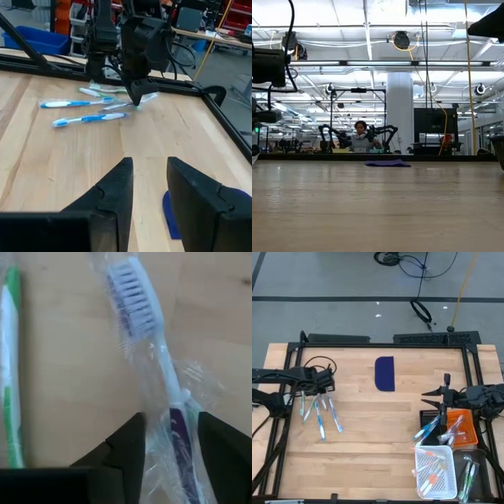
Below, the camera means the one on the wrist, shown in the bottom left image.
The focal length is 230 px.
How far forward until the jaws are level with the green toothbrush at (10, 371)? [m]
0.011 m

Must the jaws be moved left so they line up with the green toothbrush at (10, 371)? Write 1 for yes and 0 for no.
1

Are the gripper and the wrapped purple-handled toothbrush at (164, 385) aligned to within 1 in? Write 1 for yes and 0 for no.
1

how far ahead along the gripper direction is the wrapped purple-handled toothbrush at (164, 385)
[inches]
0.4 in

